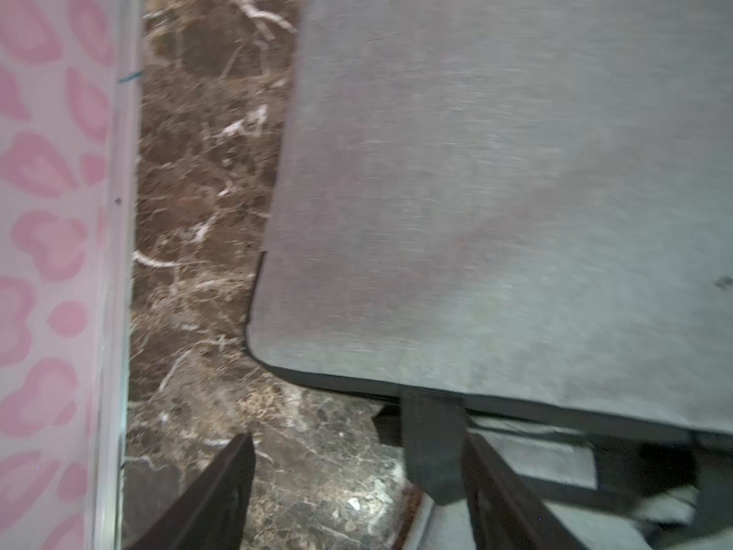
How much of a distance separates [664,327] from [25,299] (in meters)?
0.44

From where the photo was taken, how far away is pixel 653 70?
0.17m

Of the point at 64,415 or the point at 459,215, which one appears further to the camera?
the point at 64,415

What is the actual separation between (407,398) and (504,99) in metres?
0.16

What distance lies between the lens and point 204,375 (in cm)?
25.4

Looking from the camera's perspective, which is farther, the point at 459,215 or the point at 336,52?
the point at 336,52

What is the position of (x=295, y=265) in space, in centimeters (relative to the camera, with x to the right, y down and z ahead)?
(-4.6, -0.6, 19.5)

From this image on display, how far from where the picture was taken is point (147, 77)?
285 mm

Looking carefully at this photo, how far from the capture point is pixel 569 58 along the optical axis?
0.17 meters

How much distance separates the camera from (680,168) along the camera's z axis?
156 mm

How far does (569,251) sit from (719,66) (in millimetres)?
120

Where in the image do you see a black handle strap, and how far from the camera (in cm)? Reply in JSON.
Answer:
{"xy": [431, 452], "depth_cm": 15.9}

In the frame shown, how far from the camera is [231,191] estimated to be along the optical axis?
0.27 meters

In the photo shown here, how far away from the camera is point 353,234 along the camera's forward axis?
0.608ft

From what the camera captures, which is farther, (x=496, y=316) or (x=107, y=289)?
(x=107, y=289)

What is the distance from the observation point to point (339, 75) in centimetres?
22.3

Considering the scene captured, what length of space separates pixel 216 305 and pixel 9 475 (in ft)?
0.68

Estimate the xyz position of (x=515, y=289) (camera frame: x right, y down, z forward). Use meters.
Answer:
(0.074, 0.007, 0.157)
